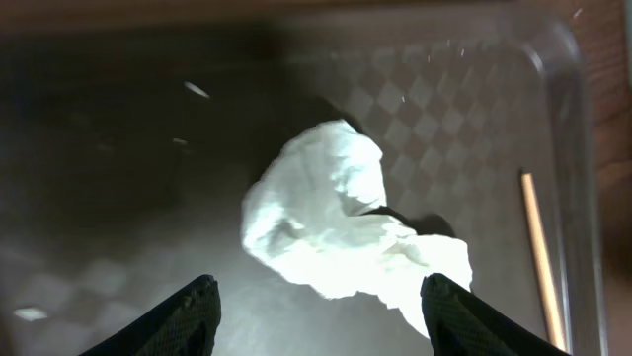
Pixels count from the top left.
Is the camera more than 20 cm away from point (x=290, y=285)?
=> No
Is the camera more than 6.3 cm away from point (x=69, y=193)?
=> Yes
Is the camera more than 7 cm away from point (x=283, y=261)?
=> Yes
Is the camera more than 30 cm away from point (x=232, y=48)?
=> No
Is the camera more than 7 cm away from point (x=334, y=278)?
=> Yes
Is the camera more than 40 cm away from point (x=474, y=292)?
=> No
